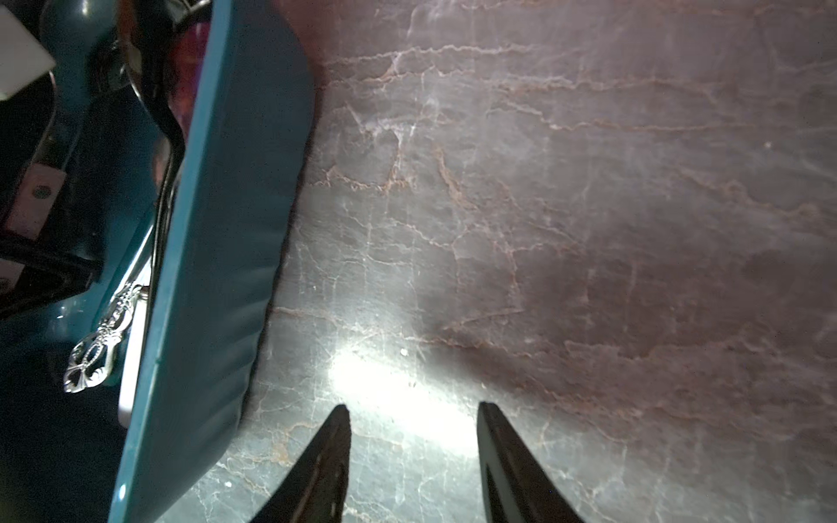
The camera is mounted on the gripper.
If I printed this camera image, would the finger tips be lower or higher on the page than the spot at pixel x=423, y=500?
higher

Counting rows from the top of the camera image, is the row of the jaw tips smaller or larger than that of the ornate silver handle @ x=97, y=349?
larger

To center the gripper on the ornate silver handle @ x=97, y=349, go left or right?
left

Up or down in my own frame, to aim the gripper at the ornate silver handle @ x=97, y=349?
down

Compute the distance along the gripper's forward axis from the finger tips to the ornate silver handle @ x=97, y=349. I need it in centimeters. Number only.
6.3

